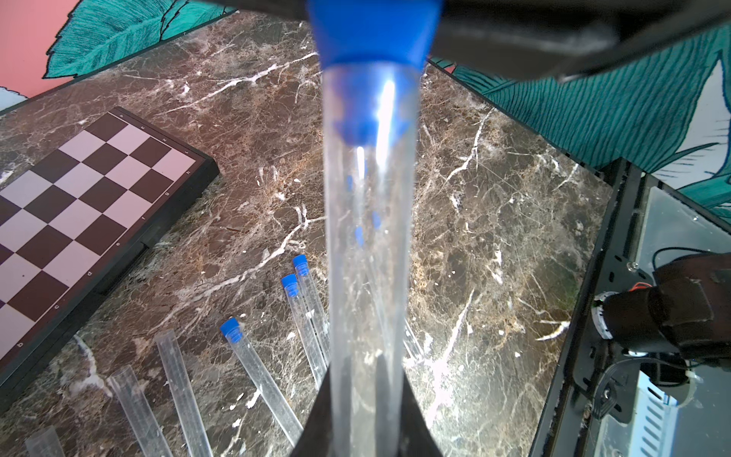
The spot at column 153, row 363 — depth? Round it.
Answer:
0.24 m
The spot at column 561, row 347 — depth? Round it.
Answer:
0.31 m
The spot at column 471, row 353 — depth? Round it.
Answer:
0.29 m
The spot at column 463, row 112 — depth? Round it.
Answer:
0.46 m
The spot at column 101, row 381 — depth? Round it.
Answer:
0.23 m
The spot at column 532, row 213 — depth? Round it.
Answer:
0.39 m
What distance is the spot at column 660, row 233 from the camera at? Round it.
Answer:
0.41 m
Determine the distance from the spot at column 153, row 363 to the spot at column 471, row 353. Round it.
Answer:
0.33 m
